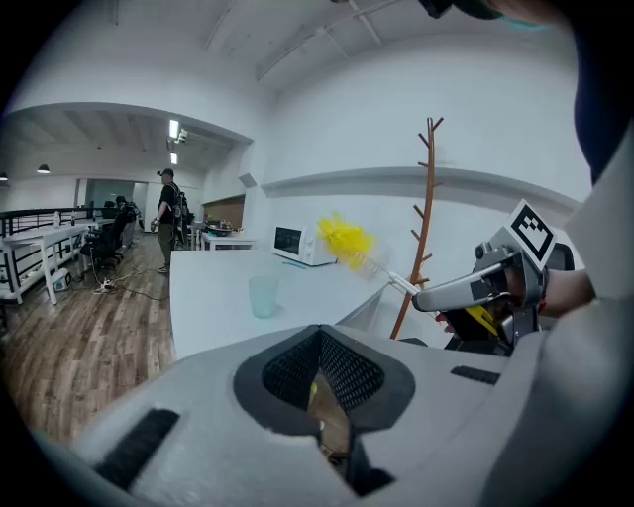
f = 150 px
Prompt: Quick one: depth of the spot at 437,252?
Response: About 80.6cm.

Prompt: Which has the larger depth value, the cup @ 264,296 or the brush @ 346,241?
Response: The cup.

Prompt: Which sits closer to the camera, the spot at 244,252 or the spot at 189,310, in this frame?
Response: The spot at 189,310.

